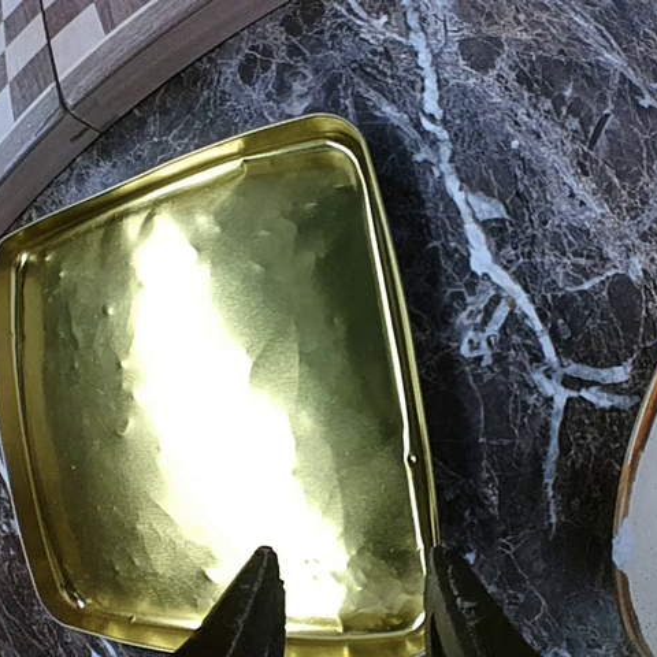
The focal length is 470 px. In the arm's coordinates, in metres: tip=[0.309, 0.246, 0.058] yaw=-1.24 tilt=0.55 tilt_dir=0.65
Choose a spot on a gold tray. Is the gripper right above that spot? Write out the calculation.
Gold tray: at (208, 396)
Where the gripper would land: (383, 509)
Gap right in the picture: about -0.059 m
Gap up in the picture: about 0.034 m
Picture right, in the arm's axes = (cos(yaw), sin(yaw)) = (cos(-1.24), sin(-1.24)) = (0.325, -0.946)
Picture up, in the arm's axes = (-sin(yaw), cos(yaw)) = (0.946, 0.325)
Move = gap right * picture right + gap up * picture up = -0.059 * (0.325, -0.946) + 0.034 * (0.946, 0.325) = (0.013, 0.067) m
Goal = tip + move = (0.309, 0.246) + (0.013, 0.067) = (0.322, 0.313) m
Distance to move = sqrt(0.013^2 + 0.067^2) = 0.068 m
Lined up (within 0.02 m)? 0.068 >= 0.02, so no
